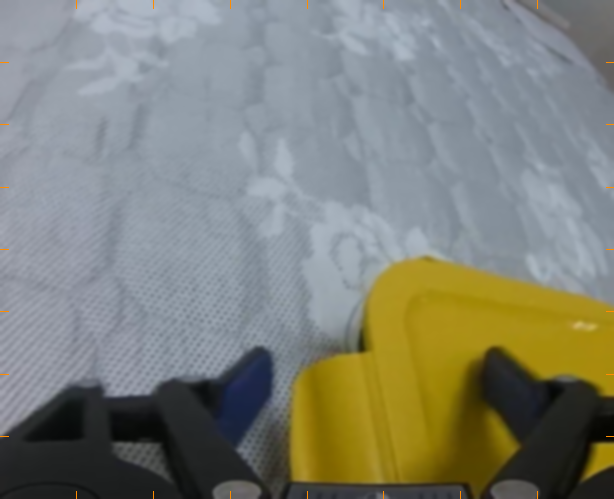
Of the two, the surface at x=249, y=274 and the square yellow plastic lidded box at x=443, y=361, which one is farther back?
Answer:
The surface at x=249, y=274.
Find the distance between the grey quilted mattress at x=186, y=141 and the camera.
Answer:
Roughly 9.8 inches.
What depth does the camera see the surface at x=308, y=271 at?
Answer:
Roughly 9.2 inches.
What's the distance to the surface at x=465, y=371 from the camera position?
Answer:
Roughly 5.9 inches.
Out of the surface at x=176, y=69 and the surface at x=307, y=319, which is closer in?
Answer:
The surface at x=307, y=319.
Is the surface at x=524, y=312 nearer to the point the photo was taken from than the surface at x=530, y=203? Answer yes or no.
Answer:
Yes.
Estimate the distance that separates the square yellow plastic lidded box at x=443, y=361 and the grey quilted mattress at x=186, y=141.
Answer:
Roughly 7.0 inches.
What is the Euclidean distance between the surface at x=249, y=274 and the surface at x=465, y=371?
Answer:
Roughly 4.3 inches.
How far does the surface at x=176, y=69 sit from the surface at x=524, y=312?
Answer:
Roughly 9.6 inches.
